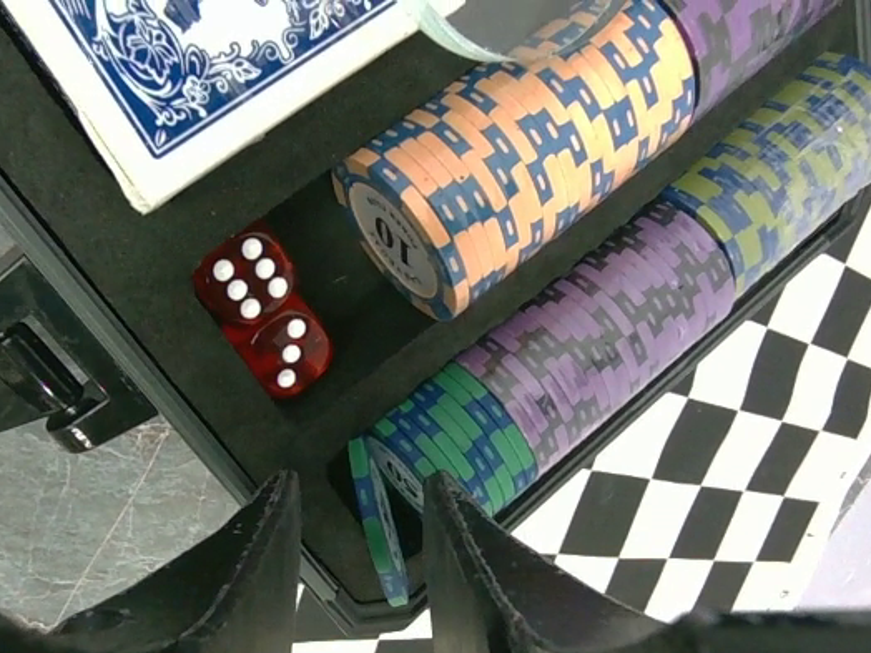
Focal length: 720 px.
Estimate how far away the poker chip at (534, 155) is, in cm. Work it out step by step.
Actual size ≈ 3.6 cm
Edge pixels: (471, 70), (580, 216)
Size in pixels = √((580 - 471)² + (216 - 70)²) = 182 px
Depth = focal length · actual size / size in pixels = 720 · 3.6 / 182 = 14.2 cm
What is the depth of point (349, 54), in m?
0.120
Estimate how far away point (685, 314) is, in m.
0.169
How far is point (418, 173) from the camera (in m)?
0.128
